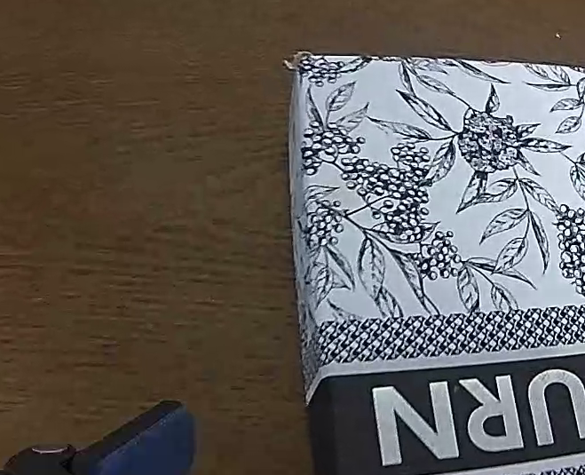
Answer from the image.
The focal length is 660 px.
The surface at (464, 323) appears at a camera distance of 19.4 centimeters.
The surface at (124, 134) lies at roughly 26.7 centimeters from the camera.
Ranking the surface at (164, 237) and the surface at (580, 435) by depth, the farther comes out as the surface at (164, 237).
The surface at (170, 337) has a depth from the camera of 22.8 centimeters.
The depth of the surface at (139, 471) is 11.7 centimeters.
